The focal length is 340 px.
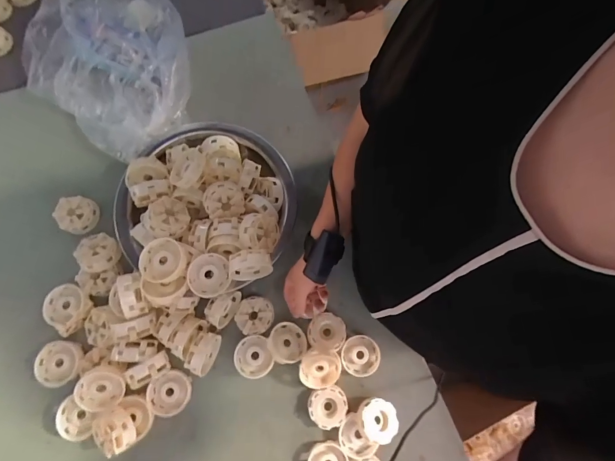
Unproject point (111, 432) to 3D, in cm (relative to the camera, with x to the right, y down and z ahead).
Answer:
(-29.3, 30.2, 52.7)

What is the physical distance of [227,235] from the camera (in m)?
0.55

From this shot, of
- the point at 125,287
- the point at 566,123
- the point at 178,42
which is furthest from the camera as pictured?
the point at 178,42

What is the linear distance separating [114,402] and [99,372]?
6.0cm

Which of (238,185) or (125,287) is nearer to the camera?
(125,287)

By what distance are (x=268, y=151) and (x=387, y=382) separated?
469 millimetres

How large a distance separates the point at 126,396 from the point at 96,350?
8.9cm

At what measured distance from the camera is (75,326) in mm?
582

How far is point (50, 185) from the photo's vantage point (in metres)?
0.77

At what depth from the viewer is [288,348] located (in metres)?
0.60

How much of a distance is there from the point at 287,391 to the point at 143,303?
0.944ft

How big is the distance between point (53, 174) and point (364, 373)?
785 mm

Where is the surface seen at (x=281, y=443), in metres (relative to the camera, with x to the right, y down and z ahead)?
(-0.043, 0.363, 0.595)

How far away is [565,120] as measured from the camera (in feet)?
0.58

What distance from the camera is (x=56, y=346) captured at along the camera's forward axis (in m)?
0.59

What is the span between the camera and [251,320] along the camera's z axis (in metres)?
0.61

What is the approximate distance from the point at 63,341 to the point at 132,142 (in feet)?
1.21

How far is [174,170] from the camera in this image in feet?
1.92

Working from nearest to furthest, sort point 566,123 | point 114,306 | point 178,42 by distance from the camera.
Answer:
point 566,123
point 114,306
point 178,42

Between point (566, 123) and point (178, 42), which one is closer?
point (566, 123)

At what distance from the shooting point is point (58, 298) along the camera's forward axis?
60.5cm

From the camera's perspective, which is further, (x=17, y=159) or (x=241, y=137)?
(x=17, y=159)

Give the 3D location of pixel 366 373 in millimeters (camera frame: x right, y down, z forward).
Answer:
(106, 254, 608)
